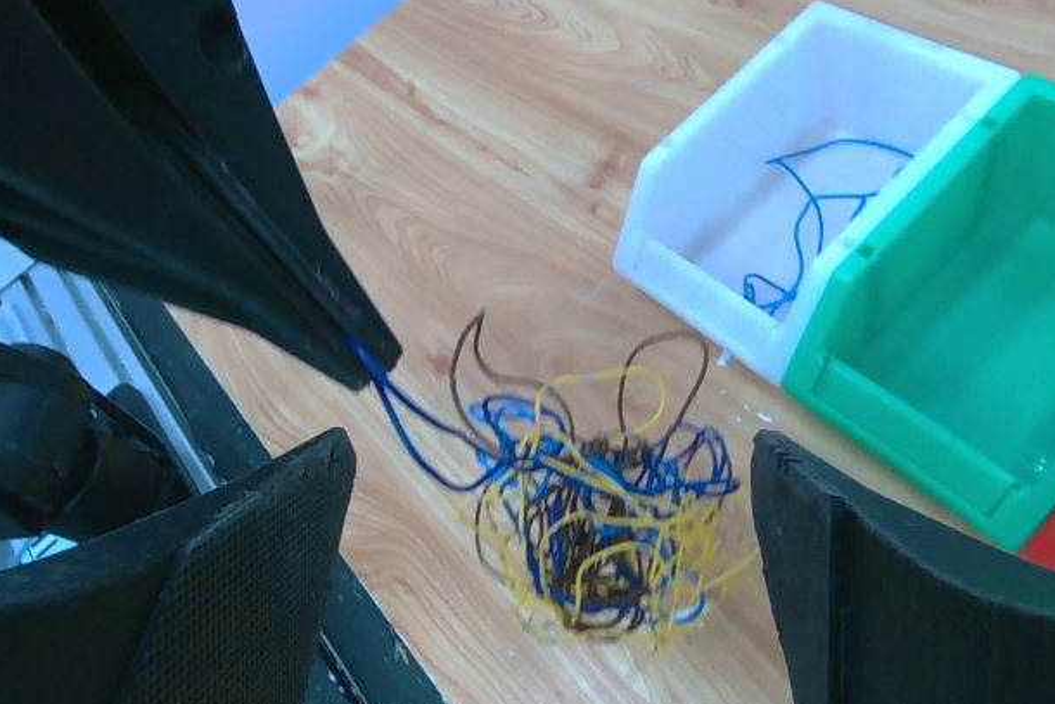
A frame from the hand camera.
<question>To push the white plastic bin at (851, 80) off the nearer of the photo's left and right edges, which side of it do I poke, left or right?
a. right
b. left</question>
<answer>b</answer>
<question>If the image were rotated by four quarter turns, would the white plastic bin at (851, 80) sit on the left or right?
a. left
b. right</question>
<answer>b</answer>
